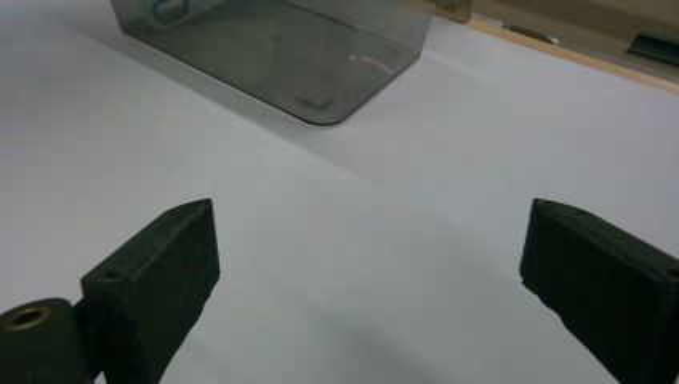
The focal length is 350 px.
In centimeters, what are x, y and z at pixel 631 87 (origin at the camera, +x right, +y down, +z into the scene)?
(27.4, -9.8, 32.4)

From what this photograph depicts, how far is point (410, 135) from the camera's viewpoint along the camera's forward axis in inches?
9.35

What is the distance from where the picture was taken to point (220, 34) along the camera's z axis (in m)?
0.227

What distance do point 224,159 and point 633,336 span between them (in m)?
0.189

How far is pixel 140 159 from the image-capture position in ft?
0.641

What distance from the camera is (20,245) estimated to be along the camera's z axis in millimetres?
153

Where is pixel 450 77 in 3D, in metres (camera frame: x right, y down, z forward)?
(0.096, -0.098, 0.299)

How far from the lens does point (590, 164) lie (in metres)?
0.237

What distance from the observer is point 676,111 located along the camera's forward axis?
0.986 ft

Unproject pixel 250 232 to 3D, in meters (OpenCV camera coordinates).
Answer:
(-0.043, 0.020, 0.170)

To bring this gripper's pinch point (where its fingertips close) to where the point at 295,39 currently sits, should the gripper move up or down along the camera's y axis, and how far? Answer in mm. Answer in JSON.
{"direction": "up", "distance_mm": 93}

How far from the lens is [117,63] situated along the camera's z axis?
0.260 m

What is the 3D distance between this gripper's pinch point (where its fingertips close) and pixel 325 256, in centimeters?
6.0

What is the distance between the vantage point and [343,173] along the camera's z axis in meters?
0.205

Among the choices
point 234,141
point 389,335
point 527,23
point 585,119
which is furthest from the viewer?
point 527,23

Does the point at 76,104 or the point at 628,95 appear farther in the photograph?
the point at 628,95

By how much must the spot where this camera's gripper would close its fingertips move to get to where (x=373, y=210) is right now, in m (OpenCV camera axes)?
(0.010, 0.004, 0.075)

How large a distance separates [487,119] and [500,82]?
0.218 ft

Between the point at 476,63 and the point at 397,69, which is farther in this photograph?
the point at 476,63

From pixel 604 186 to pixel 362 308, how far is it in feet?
0.606

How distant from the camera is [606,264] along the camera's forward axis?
70mm

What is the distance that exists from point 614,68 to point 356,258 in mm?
426

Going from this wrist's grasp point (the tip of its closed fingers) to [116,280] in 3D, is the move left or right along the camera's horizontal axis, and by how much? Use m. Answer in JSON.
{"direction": "left", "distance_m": 0.046}

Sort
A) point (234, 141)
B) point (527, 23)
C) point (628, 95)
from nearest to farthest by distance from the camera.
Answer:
point (234, 141) → point (628, 95) → point (527, 23)

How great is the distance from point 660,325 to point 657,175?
0.241 metres

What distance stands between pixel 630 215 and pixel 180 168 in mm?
265

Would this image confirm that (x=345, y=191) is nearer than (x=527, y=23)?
Yes
